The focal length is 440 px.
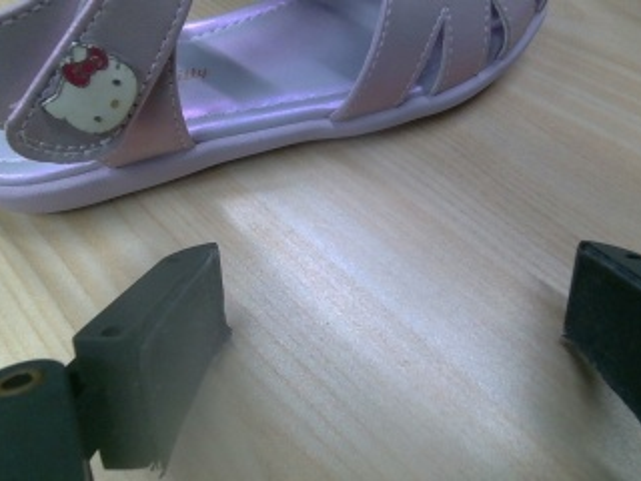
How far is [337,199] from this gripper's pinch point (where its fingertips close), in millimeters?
24

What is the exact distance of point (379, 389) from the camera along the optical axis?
0.314ft

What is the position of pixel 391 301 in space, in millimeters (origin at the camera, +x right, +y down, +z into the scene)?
(18, 15, 105)

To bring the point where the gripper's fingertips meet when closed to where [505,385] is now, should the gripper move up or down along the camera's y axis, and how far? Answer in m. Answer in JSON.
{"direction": "down", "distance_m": 0.026}

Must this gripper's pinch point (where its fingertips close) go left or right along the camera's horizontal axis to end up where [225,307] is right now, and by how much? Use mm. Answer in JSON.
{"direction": "left", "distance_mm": 41}

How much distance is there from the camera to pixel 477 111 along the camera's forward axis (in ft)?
0.43

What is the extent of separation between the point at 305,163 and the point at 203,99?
0.03 m

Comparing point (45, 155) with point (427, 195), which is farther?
point (427, 195)

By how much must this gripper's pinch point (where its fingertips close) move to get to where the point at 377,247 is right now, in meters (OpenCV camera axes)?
(-0.003, -0.005, 0.001)

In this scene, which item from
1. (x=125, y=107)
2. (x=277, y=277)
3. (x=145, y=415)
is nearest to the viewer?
(x=145, y=415)

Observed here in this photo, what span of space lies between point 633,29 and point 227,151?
0.15 meters

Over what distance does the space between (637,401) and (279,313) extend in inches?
2.91

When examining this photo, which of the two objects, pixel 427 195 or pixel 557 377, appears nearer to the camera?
pixel 557 377

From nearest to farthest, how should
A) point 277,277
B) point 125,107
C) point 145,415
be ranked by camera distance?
point 145,415, point 125,107, point 277,277

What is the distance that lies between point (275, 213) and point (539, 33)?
0.11 meters

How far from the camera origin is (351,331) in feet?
0.34

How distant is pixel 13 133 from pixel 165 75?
30mm

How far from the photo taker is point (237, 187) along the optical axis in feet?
0.41

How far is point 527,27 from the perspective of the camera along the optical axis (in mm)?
125

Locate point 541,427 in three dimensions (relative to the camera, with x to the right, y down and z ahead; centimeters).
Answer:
(4.7, 4.0, 8.9)

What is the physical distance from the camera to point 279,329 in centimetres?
10.5

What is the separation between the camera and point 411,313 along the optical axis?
10.3 cm

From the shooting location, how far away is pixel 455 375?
0.10m

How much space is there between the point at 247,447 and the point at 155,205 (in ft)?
0.23

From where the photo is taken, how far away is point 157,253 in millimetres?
118

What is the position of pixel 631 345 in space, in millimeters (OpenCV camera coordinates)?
(52, 18, 68)
